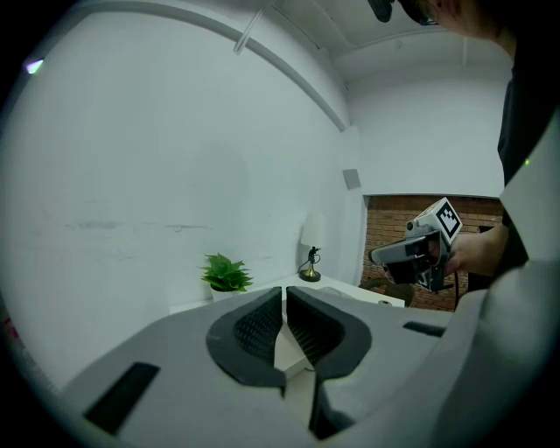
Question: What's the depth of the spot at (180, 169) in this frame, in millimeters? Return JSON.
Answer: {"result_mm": 360}

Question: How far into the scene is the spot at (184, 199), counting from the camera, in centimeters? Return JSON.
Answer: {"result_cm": 38.1}

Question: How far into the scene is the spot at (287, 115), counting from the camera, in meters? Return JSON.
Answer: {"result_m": 0.658}

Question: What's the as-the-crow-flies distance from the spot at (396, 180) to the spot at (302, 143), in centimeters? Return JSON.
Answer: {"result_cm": 99.4}

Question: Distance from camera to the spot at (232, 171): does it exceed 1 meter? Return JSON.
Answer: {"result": false}

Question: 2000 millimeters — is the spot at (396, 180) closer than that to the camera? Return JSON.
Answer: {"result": true}

